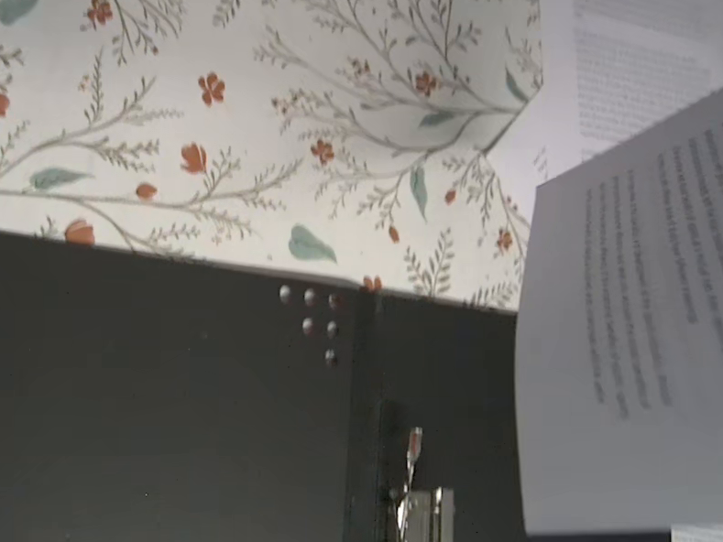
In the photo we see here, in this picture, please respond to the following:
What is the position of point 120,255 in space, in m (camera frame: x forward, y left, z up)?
(0.292, 0.121, 0.007)

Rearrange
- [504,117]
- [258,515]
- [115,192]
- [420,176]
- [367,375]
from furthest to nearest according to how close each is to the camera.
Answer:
[504,117], [420,176], [367,375], [258,515], [115,192]

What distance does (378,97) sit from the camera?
1.299ft

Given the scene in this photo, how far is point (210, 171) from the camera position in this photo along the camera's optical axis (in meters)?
0.33

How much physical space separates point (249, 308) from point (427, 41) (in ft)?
0.68

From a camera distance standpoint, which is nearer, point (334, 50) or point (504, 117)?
point (334, 50)

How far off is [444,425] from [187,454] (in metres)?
0.16

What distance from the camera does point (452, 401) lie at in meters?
0.40

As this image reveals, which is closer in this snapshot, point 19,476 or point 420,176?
point 19,476

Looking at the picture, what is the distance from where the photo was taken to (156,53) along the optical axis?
316 millimetres

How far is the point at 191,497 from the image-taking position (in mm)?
300

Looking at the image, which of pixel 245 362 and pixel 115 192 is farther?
pixel 245 362

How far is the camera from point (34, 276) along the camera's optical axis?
0.875 ft

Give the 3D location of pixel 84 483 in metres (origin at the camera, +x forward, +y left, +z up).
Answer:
(0.270, 0.130, -0.095)

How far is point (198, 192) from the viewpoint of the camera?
1.054 feet

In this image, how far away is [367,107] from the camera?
0.39 meters

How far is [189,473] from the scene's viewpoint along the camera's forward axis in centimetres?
30.1

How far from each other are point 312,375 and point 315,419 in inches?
0.88

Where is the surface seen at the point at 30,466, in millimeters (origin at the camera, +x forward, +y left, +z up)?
(257, 152, -86)

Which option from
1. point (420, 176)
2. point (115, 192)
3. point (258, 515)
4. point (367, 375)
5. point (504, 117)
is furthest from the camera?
point (504, 117)

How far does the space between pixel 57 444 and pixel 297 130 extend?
208 millimetres

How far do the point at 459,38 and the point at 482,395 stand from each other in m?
0.21

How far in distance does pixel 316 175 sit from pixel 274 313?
81 mm
